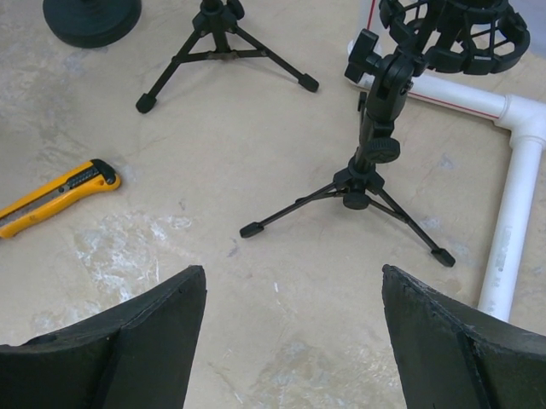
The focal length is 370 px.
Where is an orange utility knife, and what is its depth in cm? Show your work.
Location: (94, 178)
Endpoints: (35, 190), (48, 217)
Span in the image = √((48 − 35)² + (217 − 190)²) = 30 px
Actual span ≈ 3.0 cm
Depth = focal length × actual span ÷ span in the image = 370 × 3.0 ÷ 30 = 37.0 cm
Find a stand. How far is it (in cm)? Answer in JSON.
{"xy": [217, 17], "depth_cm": 35.3}
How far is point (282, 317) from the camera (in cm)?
33.8
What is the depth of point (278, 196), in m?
0.373
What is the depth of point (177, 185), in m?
0.377
